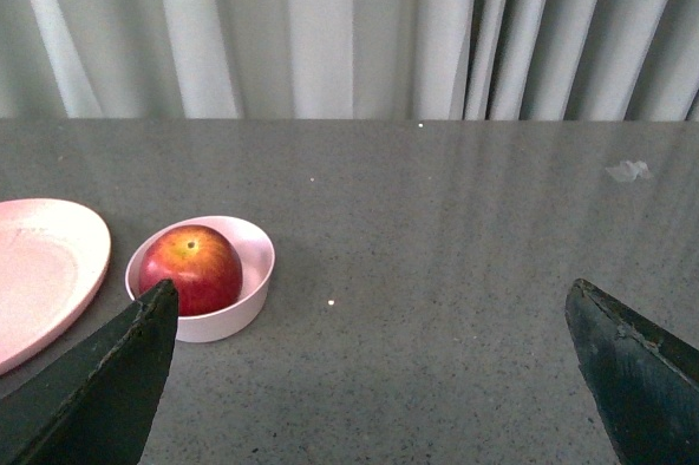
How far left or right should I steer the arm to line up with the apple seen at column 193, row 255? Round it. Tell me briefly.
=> Probably 11 centimeters to the left.
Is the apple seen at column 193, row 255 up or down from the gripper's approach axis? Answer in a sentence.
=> Shift down.
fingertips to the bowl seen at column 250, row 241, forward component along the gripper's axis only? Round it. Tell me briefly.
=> 26 centimeters or so.
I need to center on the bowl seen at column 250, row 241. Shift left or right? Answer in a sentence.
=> That's left.
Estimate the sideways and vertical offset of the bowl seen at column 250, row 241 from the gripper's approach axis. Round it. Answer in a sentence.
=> Move 8 centimeters to the left and 18 centimeters down.
